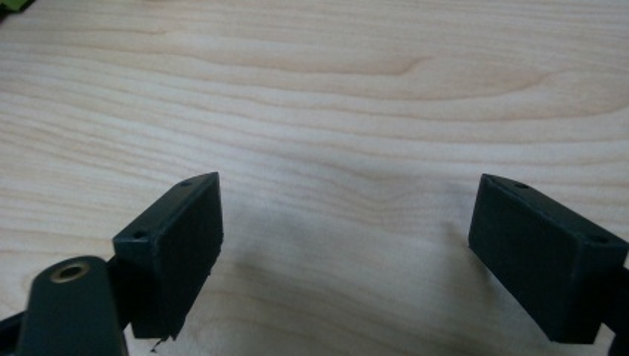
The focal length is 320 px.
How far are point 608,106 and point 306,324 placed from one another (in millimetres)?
139

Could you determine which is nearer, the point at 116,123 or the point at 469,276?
the point at 469,276

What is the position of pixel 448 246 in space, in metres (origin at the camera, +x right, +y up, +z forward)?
(0.043, -0.022, 0.104)

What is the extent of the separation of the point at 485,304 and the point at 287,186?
0.243 feet

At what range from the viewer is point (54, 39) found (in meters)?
0.178

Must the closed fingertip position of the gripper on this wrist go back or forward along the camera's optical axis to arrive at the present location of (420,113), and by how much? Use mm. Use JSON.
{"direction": "forward", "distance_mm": 18}

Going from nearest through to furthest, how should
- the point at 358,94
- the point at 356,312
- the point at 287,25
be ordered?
the point at 356,312
the point at 358,94
the point at 287,25

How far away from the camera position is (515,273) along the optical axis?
0.247 feet

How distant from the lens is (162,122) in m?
0.141

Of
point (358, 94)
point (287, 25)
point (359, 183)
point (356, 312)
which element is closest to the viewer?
point (356, 312)

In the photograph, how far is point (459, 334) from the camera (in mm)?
91

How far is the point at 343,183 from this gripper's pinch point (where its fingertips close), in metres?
0.008

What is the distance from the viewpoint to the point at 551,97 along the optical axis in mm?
128

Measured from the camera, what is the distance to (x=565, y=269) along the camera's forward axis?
0.063 m

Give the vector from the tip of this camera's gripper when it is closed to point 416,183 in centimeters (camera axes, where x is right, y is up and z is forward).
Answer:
(2.8, 0.5, 0.3)

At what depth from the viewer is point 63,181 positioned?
0.427 ft

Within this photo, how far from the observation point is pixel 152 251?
0.062 metres

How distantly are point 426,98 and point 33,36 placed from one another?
0.707 feet

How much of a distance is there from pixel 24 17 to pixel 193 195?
0.208m

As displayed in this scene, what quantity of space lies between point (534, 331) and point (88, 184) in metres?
0.162

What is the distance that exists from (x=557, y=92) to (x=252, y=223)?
0.131m

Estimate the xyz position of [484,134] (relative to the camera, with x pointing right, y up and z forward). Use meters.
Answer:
(0.065, 0.017, 0.123)

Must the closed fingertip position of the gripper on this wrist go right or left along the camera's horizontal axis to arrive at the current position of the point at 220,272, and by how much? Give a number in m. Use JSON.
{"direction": "left", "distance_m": 0.040}

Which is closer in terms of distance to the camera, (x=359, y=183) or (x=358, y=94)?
(x=359, y=183)

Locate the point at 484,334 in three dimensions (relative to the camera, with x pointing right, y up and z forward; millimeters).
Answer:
(48, -45, 91)

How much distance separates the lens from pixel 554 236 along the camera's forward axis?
6.5 cm
